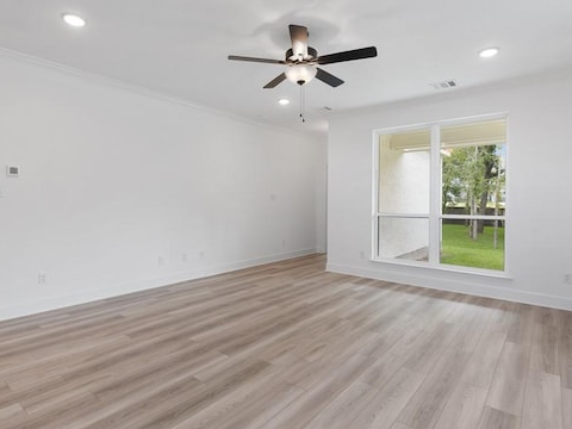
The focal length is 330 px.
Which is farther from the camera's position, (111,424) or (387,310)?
(387,310)

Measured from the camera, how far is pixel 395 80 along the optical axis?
169 inches

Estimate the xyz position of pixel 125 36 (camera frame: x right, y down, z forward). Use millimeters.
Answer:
(-1530, -1693, 3105)

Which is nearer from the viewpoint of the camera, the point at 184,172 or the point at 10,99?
the point at 10,99

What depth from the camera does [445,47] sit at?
3389 mm

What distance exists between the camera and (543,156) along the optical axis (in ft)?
13.7

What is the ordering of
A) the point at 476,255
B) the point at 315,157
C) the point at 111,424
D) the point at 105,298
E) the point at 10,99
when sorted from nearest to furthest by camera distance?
the point at 111,424, the point at 10,99, the point at 105,298, the point at 476,255, the point at 315,157

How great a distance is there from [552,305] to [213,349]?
13.2 ft

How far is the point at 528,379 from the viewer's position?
7.93 ft

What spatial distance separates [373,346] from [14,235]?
382 centimetres

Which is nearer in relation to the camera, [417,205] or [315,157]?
[417,205]

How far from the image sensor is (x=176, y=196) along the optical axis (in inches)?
201

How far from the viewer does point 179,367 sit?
2473mm

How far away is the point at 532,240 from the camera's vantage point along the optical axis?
427 cm

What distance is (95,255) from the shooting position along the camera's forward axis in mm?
4124

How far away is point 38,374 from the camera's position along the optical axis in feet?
7.64

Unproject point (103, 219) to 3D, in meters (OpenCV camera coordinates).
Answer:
(-2.38, 0.07, 4.20)

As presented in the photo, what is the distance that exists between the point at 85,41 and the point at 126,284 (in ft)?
9.63

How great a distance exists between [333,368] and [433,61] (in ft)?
11.0

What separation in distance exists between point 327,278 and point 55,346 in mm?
3833

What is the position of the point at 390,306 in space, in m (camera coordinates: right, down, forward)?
(1.25, 1.12, 4.05)

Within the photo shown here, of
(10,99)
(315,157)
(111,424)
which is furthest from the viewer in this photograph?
(315,157)

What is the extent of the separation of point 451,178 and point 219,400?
4497mm
